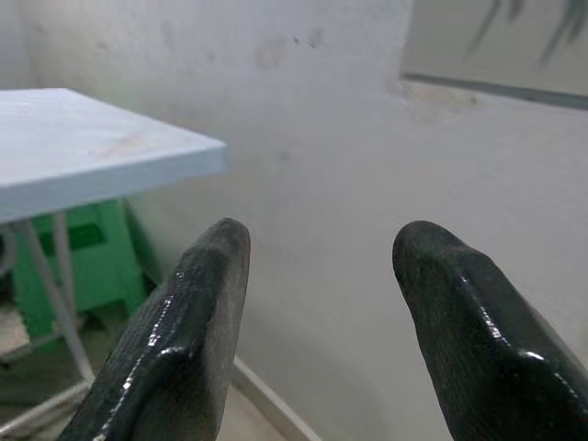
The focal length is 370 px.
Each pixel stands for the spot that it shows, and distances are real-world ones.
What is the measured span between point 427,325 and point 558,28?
0.384 metres

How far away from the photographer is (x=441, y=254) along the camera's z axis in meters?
0.076

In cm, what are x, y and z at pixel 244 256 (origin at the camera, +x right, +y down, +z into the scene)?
(-1.3, 1.0, 9.1)

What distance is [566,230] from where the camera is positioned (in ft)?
1.226

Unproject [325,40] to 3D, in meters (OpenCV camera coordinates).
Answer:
(0.041, -0.244, 0.513)

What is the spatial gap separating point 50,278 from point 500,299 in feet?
3.017

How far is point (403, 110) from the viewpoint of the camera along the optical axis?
46.2cm

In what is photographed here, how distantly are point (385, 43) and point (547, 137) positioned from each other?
21.4 centimetres

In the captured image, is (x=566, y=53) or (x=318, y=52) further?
(x=318, y=52)

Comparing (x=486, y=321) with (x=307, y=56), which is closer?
(x=486, y=321)

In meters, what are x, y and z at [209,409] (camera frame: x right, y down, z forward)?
(-0.015, 0.034, 0.064)

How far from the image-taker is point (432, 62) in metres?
0.422

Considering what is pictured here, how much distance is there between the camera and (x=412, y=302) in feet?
0.302

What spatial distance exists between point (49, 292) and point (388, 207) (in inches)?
28.83

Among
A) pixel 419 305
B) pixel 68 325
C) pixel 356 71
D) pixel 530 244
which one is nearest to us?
pixel 419 305

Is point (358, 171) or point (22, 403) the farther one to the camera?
point (22, 403)

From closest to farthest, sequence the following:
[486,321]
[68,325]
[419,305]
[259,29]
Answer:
[486,321] → [419,305] → [259,29] → [68,325]

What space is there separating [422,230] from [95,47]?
3.944 ft

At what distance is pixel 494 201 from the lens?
0.414 metres

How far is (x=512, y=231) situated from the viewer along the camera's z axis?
409 mm

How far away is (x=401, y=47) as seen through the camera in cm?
44.2

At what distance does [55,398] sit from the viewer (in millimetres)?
805

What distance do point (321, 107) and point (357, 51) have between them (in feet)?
0.312
